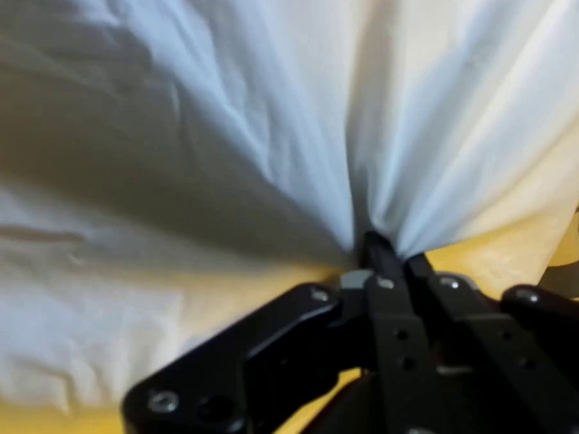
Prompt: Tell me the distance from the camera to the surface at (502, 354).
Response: 89 mm.

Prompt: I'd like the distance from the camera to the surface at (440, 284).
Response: 125 mm.

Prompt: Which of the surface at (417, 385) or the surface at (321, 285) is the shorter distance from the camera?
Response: The surface at (417, 385).

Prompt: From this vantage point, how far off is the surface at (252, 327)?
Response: 107 mm.

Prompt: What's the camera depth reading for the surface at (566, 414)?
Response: 72 mm.

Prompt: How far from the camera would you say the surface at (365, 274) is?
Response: 140 mm.

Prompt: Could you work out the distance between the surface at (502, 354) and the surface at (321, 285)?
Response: 47 mm.

